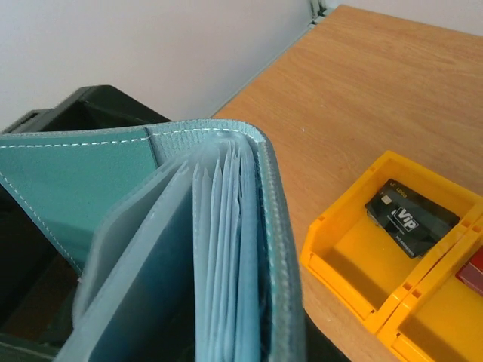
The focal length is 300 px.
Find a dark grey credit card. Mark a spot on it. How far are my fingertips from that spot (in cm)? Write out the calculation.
Where the fingertips would meet: pixel (241, 283), depth ≈ 9.5 cm
Dark grey credit card: pixel (415, 220), depth ≈ 35.4 cm
Ahead = object depth − fingertip depth = 35.4 − 9.5 = 25.9 cm
Right of the fingertips ≈ 21.1 cm
Down from the fingertips ≈ 1.7 cm
Distance = √(ahead² + right² + down²) = √(25.9² + 21.1² + 1.7²) = 33.5 cm
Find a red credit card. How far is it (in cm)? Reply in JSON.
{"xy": [470, 274], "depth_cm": 32.5}
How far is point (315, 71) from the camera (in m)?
0.602
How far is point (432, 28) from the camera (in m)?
0.535
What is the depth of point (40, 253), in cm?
13.3
